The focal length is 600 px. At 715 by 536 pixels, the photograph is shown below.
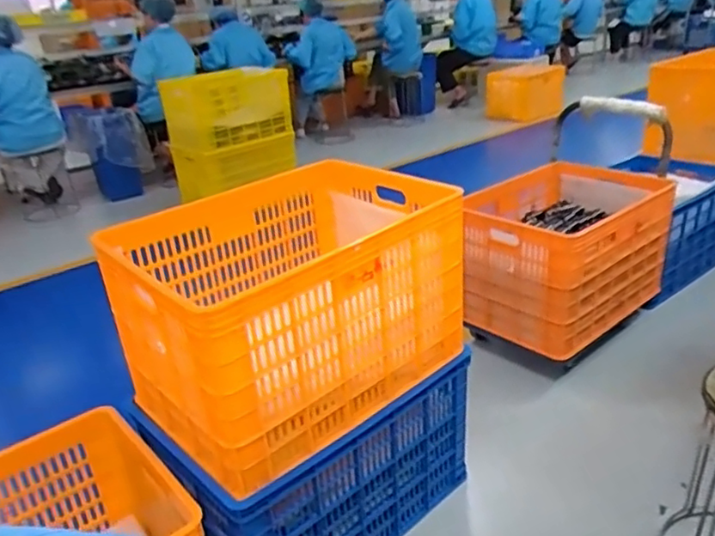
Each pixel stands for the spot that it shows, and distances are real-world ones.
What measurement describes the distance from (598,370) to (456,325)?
0.746 meters

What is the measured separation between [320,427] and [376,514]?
0.298 meters

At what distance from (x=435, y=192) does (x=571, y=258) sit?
0.495m

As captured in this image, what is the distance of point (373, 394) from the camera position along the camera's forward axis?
48.80 inches

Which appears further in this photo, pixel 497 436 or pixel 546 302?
pixel 497 436

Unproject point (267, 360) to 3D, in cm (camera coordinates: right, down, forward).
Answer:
(-15.0, 15.4, 100.4)

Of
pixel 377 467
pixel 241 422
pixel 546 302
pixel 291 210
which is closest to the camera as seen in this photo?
pixel 241 422

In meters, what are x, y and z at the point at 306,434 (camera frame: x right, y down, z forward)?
(-0.097, 0.314, 1.135)

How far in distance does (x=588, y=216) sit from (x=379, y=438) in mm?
1259

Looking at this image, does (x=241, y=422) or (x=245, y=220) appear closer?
(x=241, y=422)

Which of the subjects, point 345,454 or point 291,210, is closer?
point 345,454

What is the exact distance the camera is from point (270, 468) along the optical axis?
108.6 cm

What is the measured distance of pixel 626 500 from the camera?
5.623 ft

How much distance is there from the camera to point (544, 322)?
172.4 cm

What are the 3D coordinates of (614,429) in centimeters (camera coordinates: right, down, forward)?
(73.8, 46.6, 173.0)

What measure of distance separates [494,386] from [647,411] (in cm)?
46.1

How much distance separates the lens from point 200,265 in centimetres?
138.3

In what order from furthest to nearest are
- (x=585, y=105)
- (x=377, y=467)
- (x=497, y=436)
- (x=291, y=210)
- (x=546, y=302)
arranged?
1. (x=585, y=105)
2. (x=497, y=436)
3. (x=546, y=302)
4. (x=291, y=210)
5. (x=377, y=467)

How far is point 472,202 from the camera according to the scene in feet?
6.423

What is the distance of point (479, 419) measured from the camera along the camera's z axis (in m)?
1.906

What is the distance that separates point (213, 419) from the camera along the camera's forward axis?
3.295 ft

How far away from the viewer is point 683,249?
2220 millimetres

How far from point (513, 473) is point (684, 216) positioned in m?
1.110
